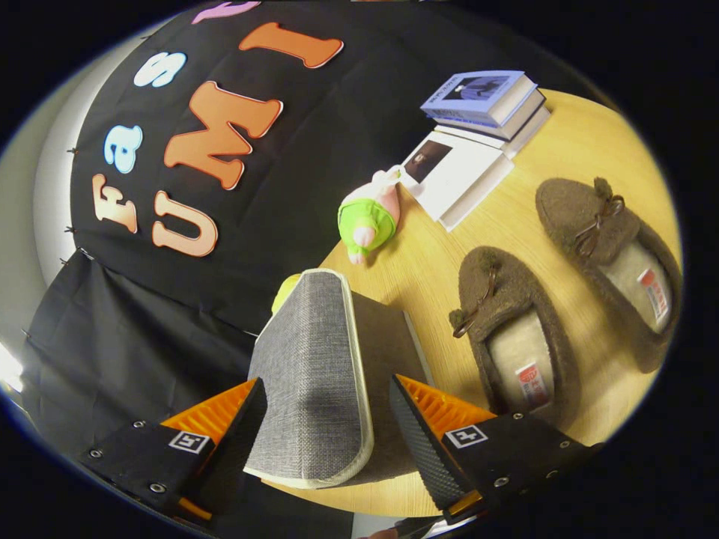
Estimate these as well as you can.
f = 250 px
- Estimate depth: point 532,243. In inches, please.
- 8.9 inches
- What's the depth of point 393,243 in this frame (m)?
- 0.499 meters
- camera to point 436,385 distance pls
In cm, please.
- 24.8 centimeters
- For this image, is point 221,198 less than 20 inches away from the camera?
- no
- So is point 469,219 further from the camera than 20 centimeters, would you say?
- yes
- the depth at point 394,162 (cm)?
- 66.6 centimeters
